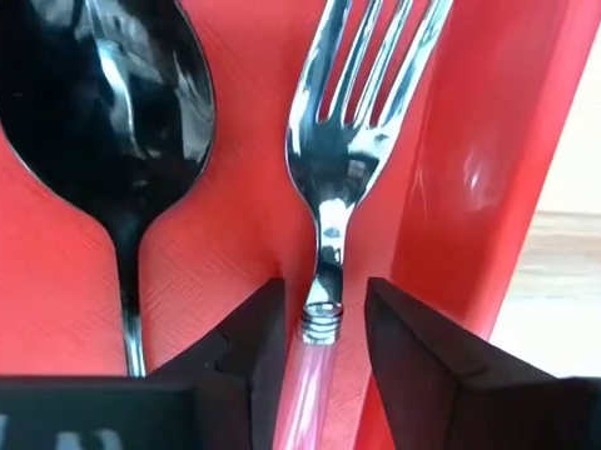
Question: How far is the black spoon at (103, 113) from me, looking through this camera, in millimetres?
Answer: 78mm

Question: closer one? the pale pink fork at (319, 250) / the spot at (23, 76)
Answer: the spot at (23, 76)

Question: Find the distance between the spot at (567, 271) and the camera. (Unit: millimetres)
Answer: 133mm

